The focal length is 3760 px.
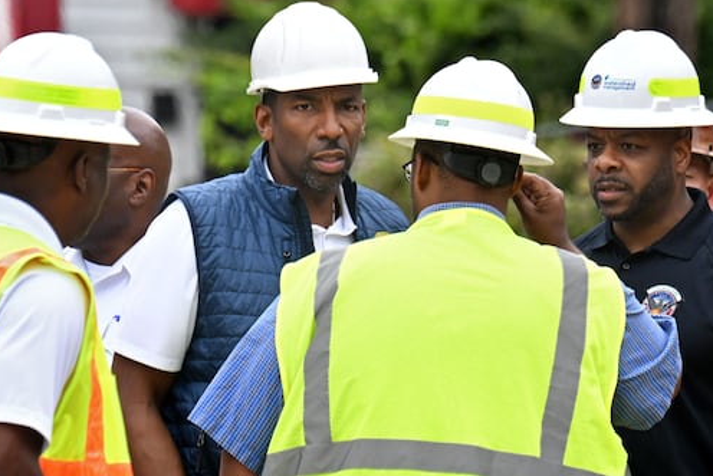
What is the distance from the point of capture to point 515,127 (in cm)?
885

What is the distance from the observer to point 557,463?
8194 millimetres

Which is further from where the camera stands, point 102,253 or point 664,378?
point 102,253

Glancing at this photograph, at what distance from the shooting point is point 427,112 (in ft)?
29.1

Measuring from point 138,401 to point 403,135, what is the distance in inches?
72.8

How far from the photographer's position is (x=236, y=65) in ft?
143

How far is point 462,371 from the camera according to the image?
812cm

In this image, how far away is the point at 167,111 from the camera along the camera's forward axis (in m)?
51.8

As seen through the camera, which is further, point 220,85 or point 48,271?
point 220,85

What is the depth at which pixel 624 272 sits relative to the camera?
11.1 m

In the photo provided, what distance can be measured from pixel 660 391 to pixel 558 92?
31386 mm

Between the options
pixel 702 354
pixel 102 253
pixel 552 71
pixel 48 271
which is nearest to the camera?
pixel 48 271

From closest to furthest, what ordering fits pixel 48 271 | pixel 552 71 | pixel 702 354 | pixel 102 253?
pixel 48 271, pixel 702 354, pixel 102 253, pixel 552 71

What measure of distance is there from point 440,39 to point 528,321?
33.2 metres

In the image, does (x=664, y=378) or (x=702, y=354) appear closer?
(x=664, y=378)

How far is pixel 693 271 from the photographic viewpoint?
35.2 ft

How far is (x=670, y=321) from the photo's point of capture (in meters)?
9.16

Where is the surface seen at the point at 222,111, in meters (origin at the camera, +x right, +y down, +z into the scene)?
(-1.47, -1.38, 41.10)

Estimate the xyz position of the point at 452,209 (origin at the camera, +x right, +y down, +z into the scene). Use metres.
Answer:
(0.22, -0.07, 8.69)

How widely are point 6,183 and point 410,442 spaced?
1.03m

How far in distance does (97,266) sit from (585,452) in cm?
429

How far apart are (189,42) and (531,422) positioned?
41501mm

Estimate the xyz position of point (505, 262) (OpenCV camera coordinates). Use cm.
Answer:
(33, 5, 846)
